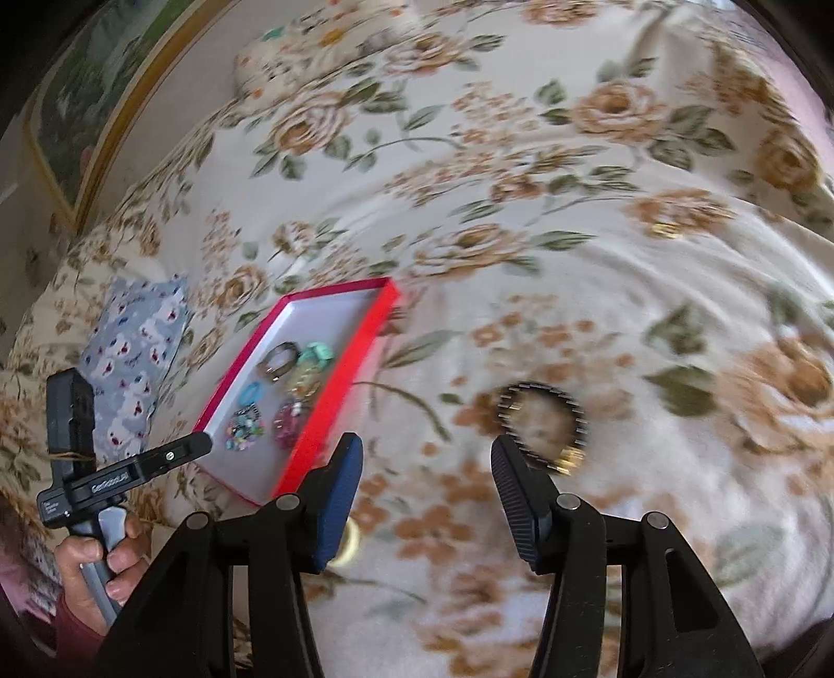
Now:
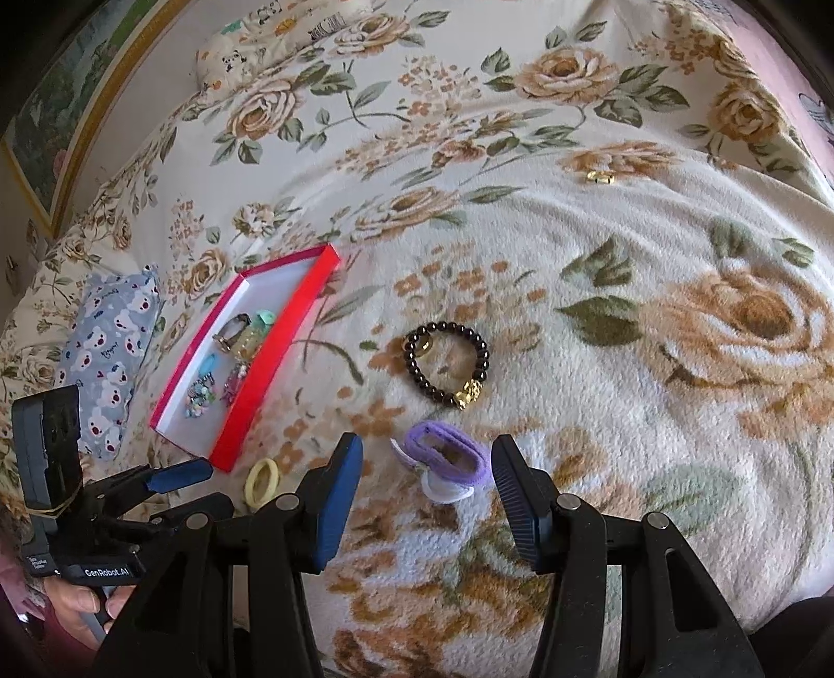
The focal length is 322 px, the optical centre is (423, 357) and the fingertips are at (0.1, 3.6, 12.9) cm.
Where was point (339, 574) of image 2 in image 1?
[437, 635]
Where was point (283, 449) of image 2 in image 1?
[361, 506]
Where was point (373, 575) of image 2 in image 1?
[475, 634]
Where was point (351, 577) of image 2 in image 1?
[451, 637]
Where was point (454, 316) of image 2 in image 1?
[543, 376]
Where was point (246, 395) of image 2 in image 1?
[308, 438]
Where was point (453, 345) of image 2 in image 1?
[545, 407]
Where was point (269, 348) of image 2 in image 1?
[330, 388]
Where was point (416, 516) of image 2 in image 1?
[522, 579]
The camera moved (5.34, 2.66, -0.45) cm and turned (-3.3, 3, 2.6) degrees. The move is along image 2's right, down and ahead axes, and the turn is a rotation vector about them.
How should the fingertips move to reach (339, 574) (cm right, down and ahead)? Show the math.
Match in image 1: (437, 635)
Lens distortion: too large to triangulate
Depth ≈ 14.1 cm
Right of the camera ≈ -4.6 cm
Down from the camera ≈ 11.8 cm
Offset = (right, down, depth) − fingertips = (-4.6, 11.8, 14.1) − (0.1, 3.6, 12.9) = (-4.7, 8.2, 1.2) cm
Between the fingers? no
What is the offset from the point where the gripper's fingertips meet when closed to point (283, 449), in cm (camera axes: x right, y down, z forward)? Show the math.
Match in image 1: (361, 506)
Lens distortion: too large to triangulate
Depth ≈ 21.9 cm
Right of the camera ≈ -10.6 cm
Down from the camera ≈ 6.9 cm
Offset = (right, down, depth) − fingertips = (-10.6, 6.9, 21.9) − (0.1, 3.6, 12.9) = (-10.7, 3.3, 9.0) cm
Between the fingers? no
